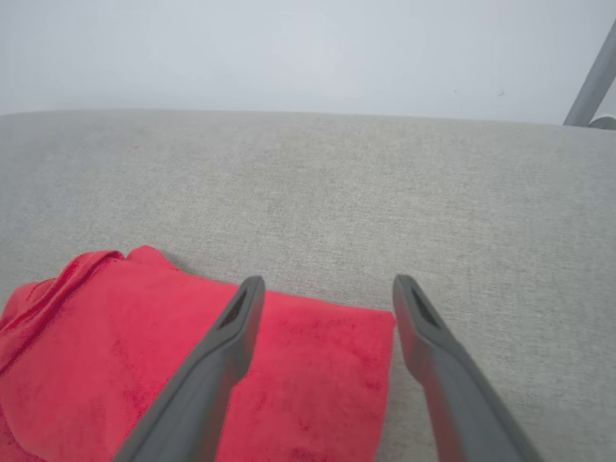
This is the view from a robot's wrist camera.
Q1. What distance is point [463, 95] from the camera at in cm?
A1. 46.8 centimeters, roughly.

Q2. Depth of point [93, 283] from the viewer in cm?
A2. Looks like 19.7 centimeters.

Q3. Can you tell how far point [321, 432] is from the camera in cm?
A3. 13.8 centimeters or so.

Q4. In the actual world, point [27, 441] is how far from point [93, 283] in cm?
A4. They're about 8.4 centimeters apart.

Q5. What's the depth of point [496, 189] in this frame in cm?
A5. About 26.1 centimeters from the camera.

Q6. Which of point [275, 364] and point [368, 132] is at the greater distance from the camera?
A6. My answer is point [368, 132].

Q7. From where this photo was taken, how far away is point [27, 441] in cm?
A7. Looks like 14.8 centimeters.

